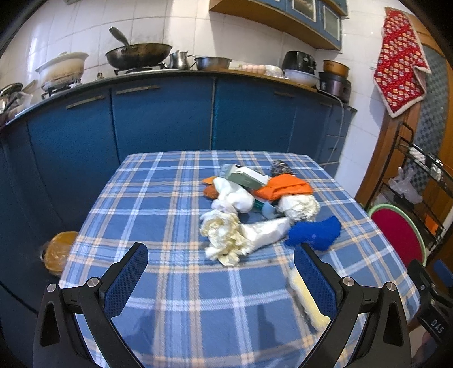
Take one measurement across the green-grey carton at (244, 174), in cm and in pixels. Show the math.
Physical span ~ 2.9 cm
Endpoints: (240, 185), (247, 167)
Span in pixels = sqrt((247 - 240)**2 + (185 - 167)**2) = 19 px
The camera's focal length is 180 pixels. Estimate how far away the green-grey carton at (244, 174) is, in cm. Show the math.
Distance from the camera = focal length * physical span / span in pixels = 180 * 2.9 / 19 = 27.5 cm
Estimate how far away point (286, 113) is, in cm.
78.1
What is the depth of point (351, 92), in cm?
98.4
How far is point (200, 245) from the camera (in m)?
0.228
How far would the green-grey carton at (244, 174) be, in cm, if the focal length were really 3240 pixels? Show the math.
Distance from the camera = focal length * physical span / span in pixels = 3240 * 2.9 / 19 = 494.5 cm
